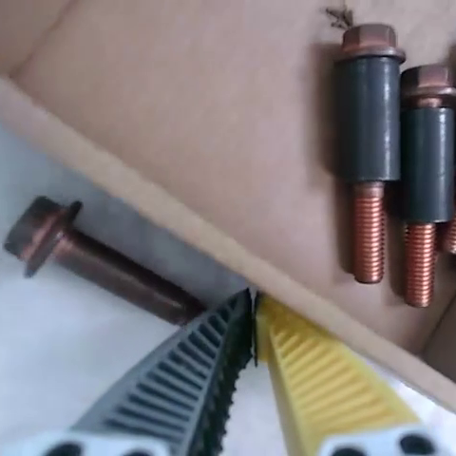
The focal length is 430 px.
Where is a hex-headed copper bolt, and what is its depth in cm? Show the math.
Position in the image: (367, 68)
Endpoints: (360, 282), (371, 24)
Size in the image = sqrt((371 - 360)^2 + (282 - 24)^2) = 258 px
True size: about 7.2 cm
Depth = focal length * true size / size in the image = 430 * 7.2 / 258 = 12.0 cm
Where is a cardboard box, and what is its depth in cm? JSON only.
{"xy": [187, 104], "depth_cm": 11.5}
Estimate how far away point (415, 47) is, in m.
0.13
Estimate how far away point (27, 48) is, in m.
0.10
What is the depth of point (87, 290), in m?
0.11
